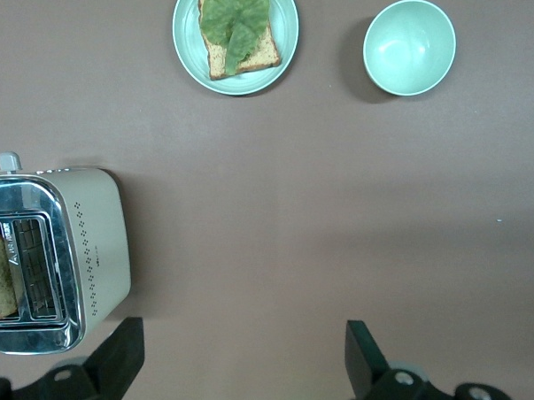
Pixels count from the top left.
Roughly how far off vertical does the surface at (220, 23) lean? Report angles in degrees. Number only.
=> 86
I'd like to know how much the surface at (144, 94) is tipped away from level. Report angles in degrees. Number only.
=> 0
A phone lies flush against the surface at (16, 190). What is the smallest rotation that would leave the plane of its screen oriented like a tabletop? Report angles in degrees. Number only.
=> 2
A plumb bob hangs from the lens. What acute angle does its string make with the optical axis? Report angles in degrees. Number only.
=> 9
